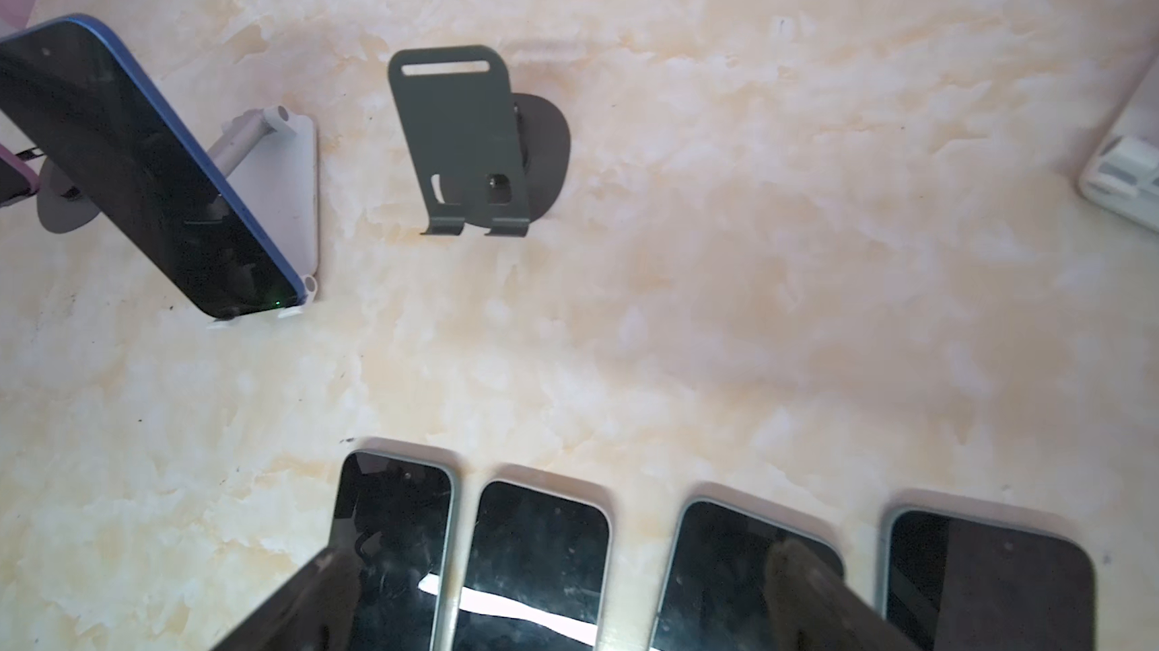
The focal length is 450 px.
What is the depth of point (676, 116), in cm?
25.7
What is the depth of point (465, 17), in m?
0.303
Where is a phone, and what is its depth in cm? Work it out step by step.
Pixel: (541, 537)
Edge pixels: (460, 595), (597, 618)
Size in pixels = √((597 - 460)² + (618 - 595)²) = 139 px
Actual size ≈ 7.0 cm
Distance = focal length · actual size / size in pixels = 450 · 7.0 / 139 = 22.7 cm
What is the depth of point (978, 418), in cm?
20.0
